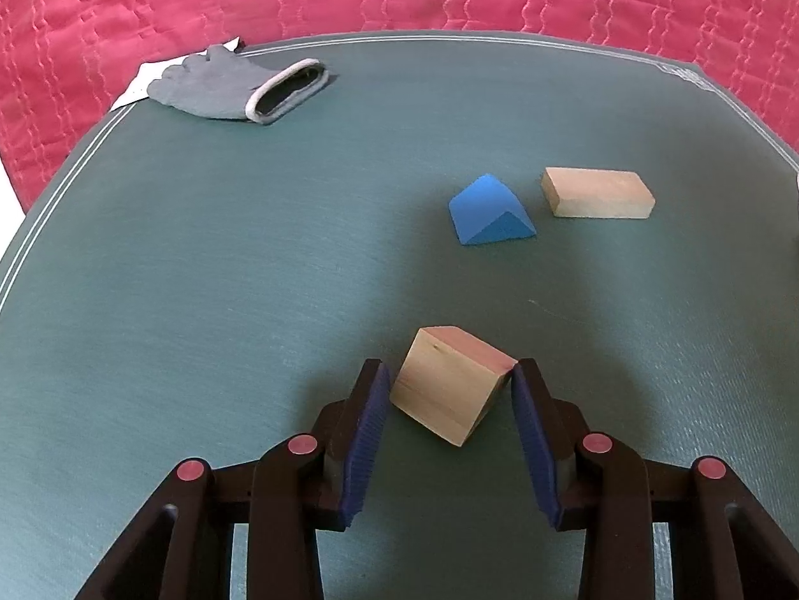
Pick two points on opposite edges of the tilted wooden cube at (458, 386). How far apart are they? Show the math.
Physical size ≈ 3.0 cm
Edge pixels: (406, 356), (489, 405)
Size in pixels = √((489 − 406)² + (405 − 356)²) = 96 px
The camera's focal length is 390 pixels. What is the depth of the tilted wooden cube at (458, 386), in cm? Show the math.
Distance = focal length × physical size / size in pixels = 390 × 3.0 / 96 = 12.2 cm
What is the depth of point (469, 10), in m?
0.406
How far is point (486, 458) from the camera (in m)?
0.120
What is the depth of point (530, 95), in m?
0.302
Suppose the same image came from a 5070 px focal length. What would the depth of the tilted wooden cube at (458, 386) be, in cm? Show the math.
Distance = focal length × physical size / size in pixels = 5070 × 3.0 / 96 = 158.4 cm
